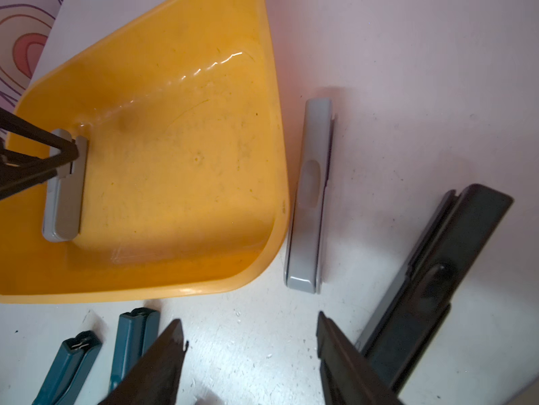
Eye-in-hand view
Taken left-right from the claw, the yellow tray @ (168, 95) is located 12 cm to the left.
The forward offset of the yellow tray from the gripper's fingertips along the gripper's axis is 26 cm.
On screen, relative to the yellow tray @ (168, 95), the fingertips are lower.
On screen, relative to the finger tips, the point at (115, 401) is lower.
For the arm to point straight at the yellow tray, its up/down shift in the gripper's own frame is 7 cm up.
